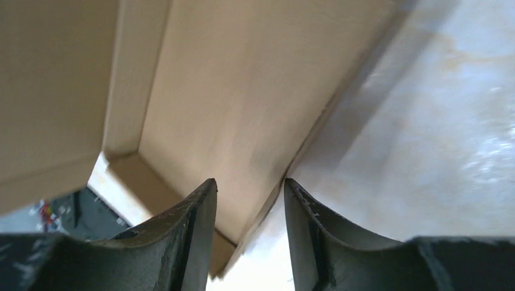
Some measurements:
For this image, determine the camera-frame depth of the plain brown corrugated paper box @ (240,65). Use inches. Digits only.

6.3

